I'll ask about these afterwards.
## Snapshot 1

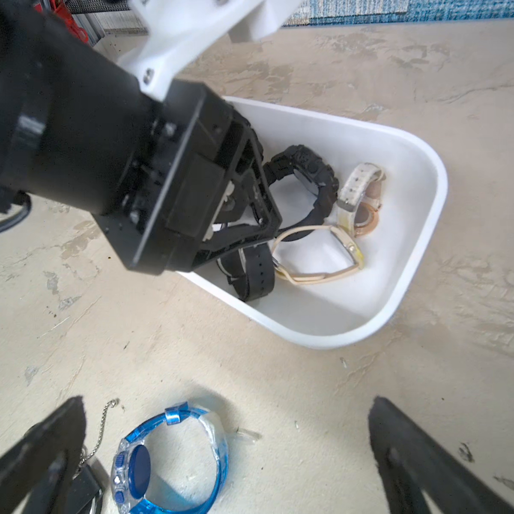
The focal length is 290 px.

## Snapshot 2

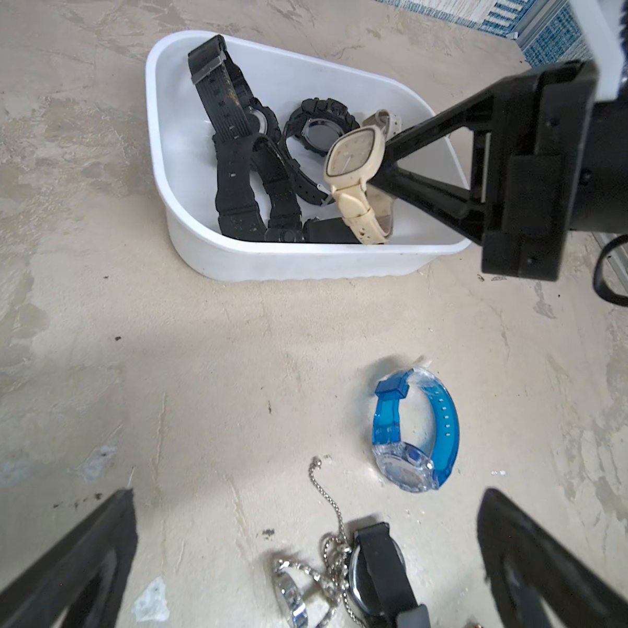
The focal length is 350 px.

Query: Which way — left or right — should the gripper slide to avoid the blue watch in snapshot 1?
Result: Right
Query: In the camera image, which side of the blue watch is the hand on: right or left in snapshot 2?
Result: Left
